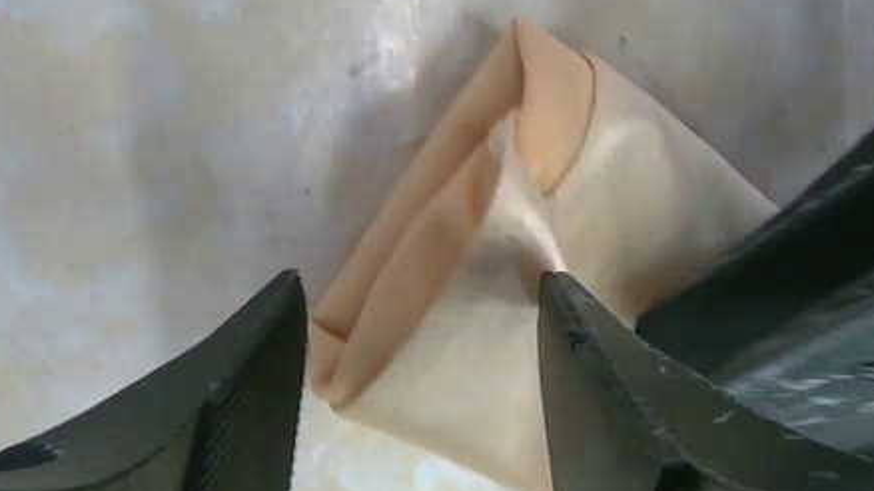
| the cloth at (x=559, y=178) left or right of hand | Right. |
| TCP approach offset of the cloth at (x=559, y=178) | 2 centimetres. |
